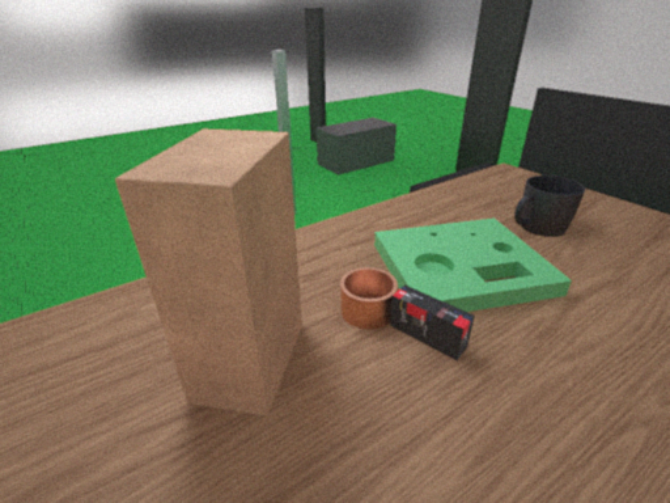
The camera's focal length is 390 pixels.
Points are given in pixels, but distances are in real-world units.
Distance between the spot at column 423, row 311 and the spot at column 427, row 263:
5.8 inches
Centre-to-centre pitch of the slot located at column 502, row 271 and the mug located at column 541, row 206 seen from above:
8.2 inches
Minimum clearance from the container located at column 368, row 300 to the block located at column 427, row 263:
0.8 inches
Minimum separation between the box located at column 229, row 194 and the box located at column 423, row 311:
4.0 inches
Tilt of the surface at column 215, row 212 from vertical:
0 deg
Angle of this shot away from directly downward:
58 deg
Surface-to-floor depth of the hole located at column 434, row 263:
0.6 inches
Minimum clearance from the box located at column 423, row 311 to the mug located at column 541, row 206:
10.8 inches
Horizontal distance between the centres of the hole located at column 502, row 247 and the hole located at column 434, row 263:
4.4 inches
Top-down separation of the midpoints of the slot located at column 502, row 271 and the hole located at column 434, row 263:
3.4 inches
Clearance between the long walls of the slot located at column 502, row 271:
1.3 inches
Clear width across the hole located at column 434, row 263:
2.0 inches
